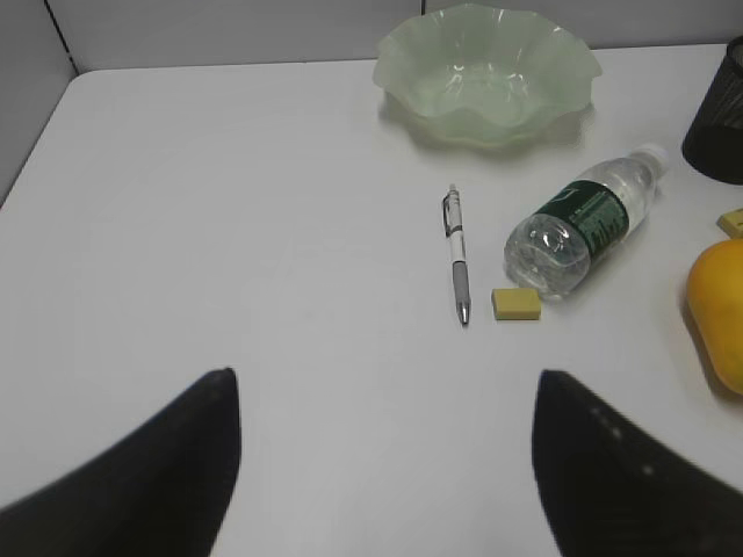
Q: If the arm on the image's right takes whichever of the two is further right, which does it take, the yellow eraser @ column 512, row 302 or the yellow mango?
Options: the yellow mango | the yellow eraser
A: the yellow mango
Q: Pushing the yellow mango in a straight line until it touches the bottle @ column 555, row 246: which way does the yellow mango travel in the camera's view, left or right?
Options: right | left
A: left
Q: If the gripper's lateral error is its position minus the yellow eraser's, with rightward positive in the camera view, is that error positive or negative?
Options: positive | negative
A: negative
